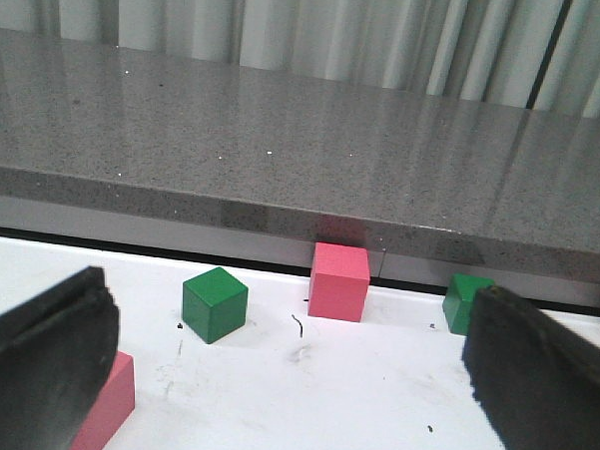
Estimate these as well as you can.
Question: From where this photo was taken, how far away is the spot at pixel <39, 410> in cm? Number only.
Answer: 7.8

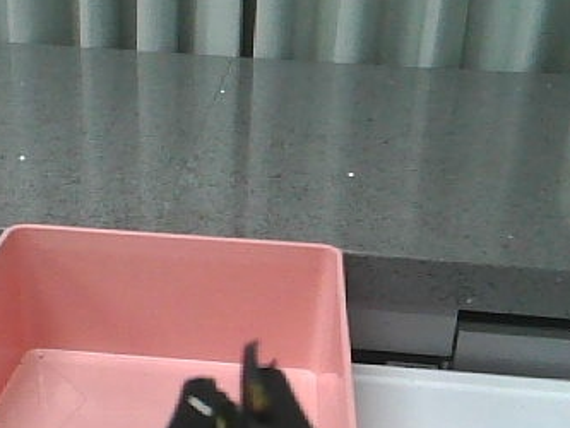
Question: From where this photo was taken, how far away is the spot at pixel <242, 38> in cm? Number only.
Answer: 120.8

